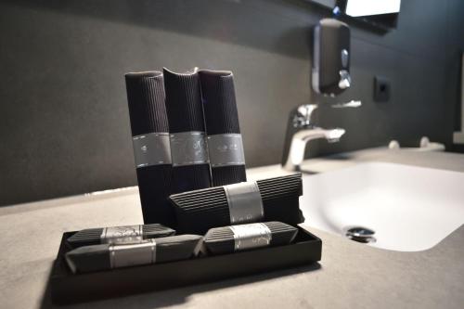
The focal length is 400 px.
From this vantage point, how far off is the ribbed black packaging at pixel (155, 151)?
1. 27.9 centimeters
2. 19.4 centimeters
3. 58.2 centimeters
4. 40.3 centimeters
4
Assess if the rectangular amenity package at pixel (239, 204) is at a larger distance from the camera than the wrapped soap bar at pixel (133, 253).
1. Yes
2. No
1
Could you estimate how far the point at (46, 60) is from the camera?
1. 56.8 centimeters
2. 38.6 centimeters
1
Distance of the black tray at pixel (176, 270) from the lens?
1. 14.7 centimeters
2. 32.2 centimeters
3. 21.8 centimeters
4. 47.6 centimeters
2
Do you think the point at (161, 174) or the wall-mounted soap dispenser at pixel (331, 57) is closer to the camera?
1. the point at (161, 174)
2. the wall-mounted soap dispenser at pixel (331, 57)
1
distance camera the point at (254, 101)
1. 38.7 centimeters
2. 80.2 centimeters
2
